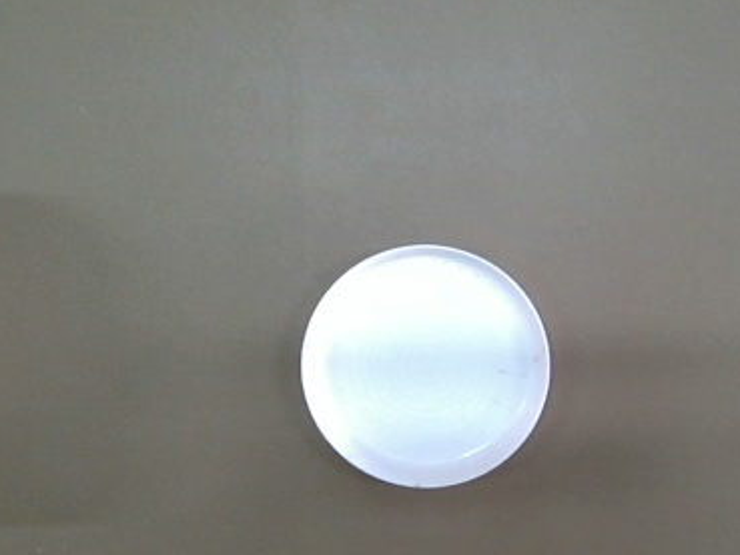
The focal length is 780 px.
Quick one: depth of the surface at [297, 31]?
580 millimeters
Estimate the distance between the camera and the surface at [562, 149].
568 millimeters
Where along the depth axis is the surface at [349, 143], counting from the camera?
583 millimeters
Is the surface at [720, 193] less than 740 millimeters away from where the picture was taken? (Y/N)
Y
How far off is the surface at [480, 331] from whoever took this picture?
583 millimeters
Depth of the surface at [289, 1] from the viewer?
579 millimeters
